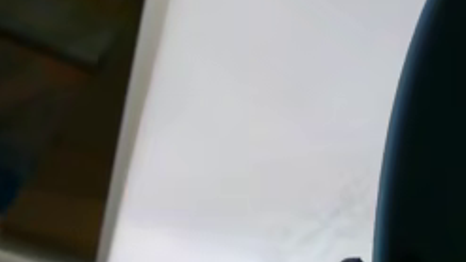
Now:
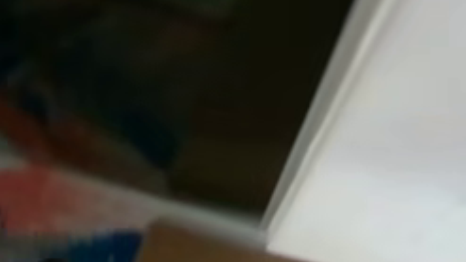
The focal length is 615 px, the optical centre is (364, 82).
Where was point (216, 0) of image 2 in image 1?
[88, 42]
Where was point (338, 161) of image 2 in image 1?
[140, 220]
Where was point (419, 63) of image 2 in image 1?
[187, 129]
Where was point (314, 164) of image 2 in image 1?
[118, 221]
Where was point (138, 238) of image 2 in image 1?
out of view
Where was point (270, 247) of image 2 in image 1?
out of view
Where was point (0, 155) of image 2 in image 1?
out of view
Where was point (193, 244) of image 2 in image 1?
out of view
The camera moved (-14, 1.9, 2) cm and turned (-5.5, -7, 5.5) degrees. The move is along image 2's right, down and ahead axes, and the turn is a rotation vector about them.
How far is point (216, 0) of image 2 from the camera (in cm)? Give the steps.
Match in image 1: (88, 42)
Lens distortion: small
Without the rotation = (88, 42) rotated by (5.5, 7, -5.5) degrees = (167, 8)
Disparity in x = 167 − 216 = -49 px
Pixels from centre = 167 − 364 = -197 px
Depth = (focal length × move right − pixels from centre × move ahead) ÷ disparity = (615 × (-14) − (-197) × 2) ÷ (-49) = (-8610 − (-394)) ÷ (-49) = -8216 ÷ (-49) = 167.7 cm
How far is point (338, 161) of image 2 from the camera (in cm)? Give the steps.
Match in image 1: (140, 220)
Lens distortion: small
Without the rotation = (140, 220) rotated by (5.5, 7, -5.5) degrees = (236, 172)
Disparity in x = 236 − 338 = -102 px
Pixels from centre = 236 − 364 = -128 px
Depth = (focal length × move right − pixels from centre × move ahead) ÷ disparity = (615 × (-14) − (-128) × 2) ÷ (-102) = (-8610 − (-256)) ÷ (-102) = -8354 ÷ (-102) = 81.9 cm
